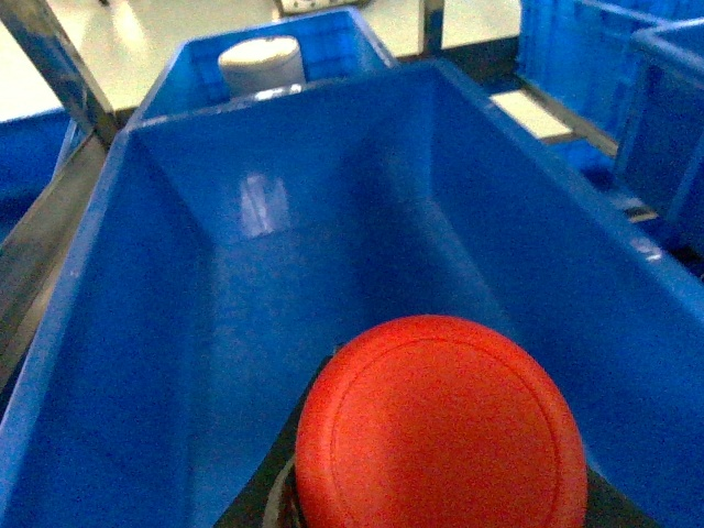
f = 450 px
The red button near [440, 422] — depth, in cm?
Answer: The red button near [440, 422] sits about 6.2 cm away.
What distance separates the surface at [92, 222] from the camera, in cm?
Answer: Close to 34.1 cm.
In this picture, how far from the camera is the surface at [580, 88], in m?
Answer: Its depth is about 0.721 m.
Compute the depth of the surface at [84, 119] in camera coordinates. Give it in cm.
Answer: It's 86.6 cm away.
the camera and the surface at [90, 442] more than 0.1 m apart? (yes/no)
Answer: yes
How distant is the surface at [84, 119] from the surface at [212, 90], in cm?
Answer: About 25.8 cm.
